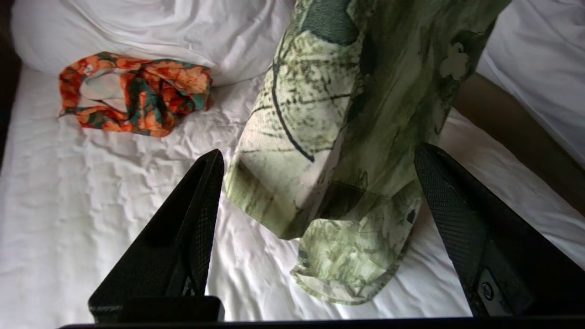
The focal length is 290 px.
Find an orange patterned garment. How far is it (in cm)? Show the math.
Position in the image: (126, 94)
Opposite edges: (130, 132), (138, 58)
Size in the image = √((138 − 130)² + (132 − 58)²) = 74 px
Actual size ≈ 20.8 cm
Distance = focal length × actual size ÷ size in the image = 290 × 20.8 ÷ 74 = 81.5 cm
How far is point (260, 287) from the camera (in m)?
0.538
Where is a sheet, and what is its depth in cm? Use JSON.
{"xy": [90, 178], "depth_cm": 71.1}
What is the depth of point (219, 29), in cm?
82.1
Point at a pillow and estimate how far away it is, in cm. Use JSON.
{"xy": [220, 34], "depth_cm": 82.7}
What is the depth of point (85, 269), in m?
0.572
